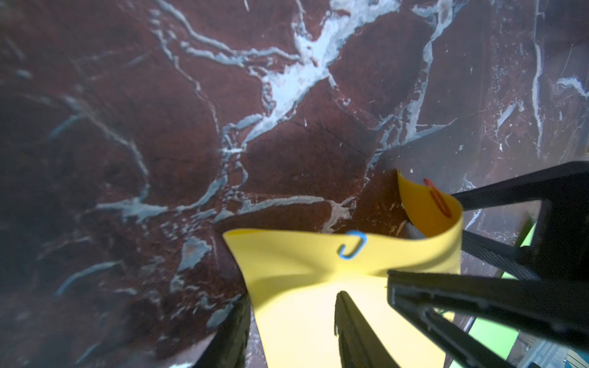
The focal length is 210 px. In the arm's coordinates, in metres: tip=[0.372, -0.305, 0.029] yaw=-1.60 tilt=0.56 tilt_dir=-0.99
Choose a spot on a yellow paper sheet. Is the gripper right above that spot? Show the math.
Yellow paper sheet: at (303, 264)
Where the gripper would land: (287, 290)
Error right in the image ≈ 0.009 m
Error up in the image ≈ 0.011 m
Image right, in the arm's axes = (cos(yaw), sin(yaw)) = (cos(-1.60), sin(-1.60)) = (-0.029, -1.000)
Image up, in the arm's axes = (-sin(yaw), cos(yaw)) = (1.000, -0.029)
Move = error right * image right + error up * image up = 0.009 * (-0.029, -1.000) + 0.011 * (1.000, -0.029) = (0.011, -0.009) m
New position = tip + move = (0.372, -0.305) + (0.011, -0.009) = (0.383, -0.314) m
Length of the move = sqrt(0.011^2 + (-0.009)^2) = 0.014 m
Lined up (within 0.02 m)? 0.014 < 0.02, so yes
